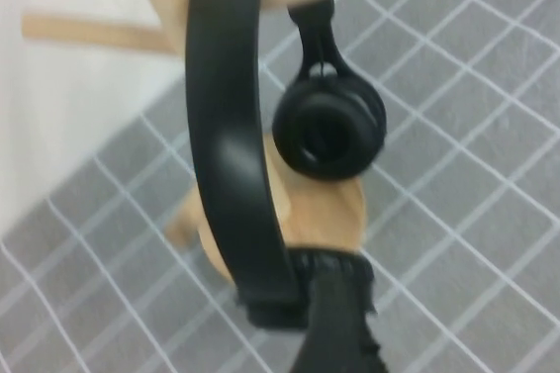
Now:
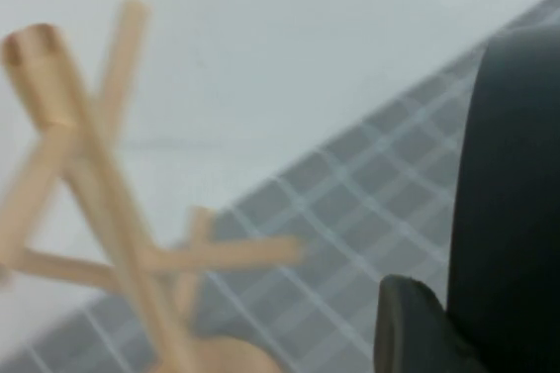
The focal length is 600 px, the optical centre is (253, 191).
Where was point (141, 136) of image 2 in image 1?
out of view
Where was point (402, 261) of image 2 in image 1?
[456, 35]
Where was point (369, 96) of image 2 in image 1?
out of view
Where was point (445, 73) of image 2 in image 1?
out of view
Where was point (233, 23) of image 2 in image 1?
out of view
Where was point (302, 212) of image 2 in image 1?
out of view
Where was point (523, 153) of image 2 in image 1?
moved
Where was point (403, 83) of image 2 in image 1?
out of view
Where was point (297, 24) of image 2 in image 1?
out of view
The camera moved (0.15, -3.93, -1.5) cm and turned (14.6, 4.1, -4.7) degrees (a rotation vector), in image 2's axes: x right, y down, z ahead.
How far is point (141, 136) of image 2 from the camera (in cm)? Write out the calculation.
Match in image 1: out of view, so can't triangulate
Depth ~ 41.0 cm
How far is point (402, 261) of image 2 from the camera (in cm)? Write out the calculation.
Match in image 1: (456, 35)
Lens distortion: small
With the camera's turn undone = (456, 35) rotated by (-14.6, -4.1, 4.7) degrees = (409, 207)
Shift in y = 207 - 261 = -54 px
Pixels from centre = 207 - 191 = 16 px
Depth = (focal length * move down - pixels from centre * move ahead) / shift = (600 * (-3.93) - 16 * (-1.5)) / (-54) = (-2358 - (-24)) / (-54) = -2334 / (-54) = 43.2 cm
